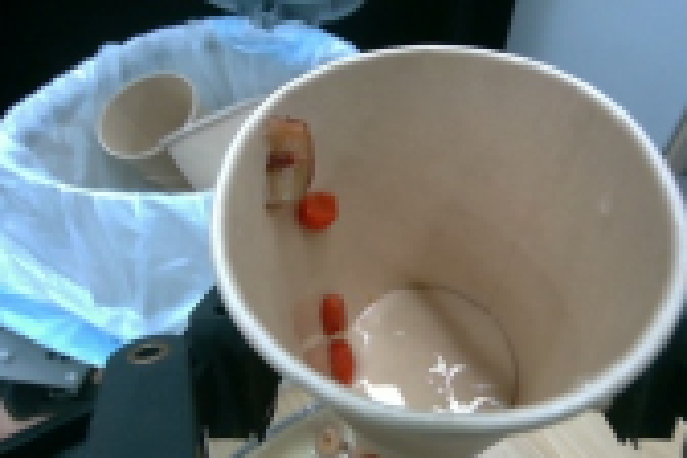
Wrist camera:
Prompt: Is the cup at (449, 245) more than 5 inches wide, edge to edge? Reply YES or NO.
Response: NO

